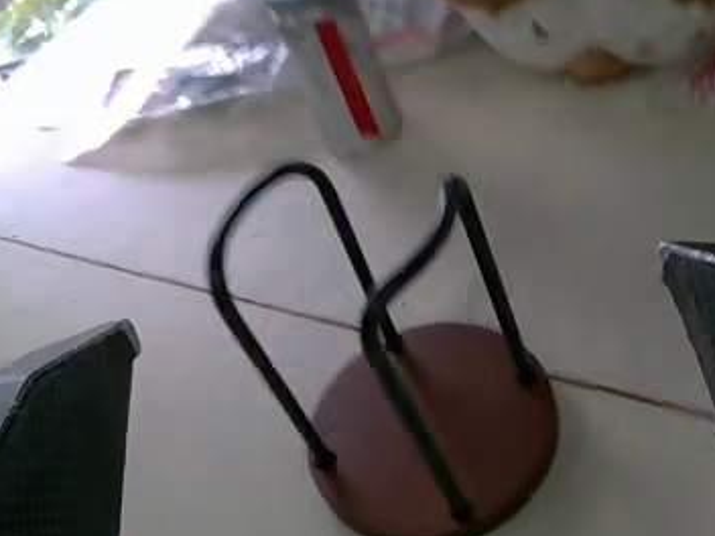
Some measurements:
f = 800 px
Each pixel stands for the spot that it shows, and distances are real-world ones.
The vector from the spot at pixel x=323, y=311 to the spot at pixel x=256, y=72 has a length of 23 cm.
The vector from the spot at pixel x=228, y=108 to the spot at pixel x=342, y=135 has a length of 13 cm.
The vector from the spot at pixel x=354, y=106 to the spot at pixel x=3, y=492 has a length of 37 cm.
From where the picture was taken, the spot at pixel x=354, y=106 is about 42 cm away.
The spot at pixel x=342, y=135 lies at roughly 43 cm from the camera.
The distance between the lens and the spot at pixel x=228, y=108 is 53 cm.
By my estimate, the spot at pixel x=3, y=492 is 7 cm from the camera.
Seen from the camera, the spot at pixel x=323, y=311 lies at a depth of 35 cm.
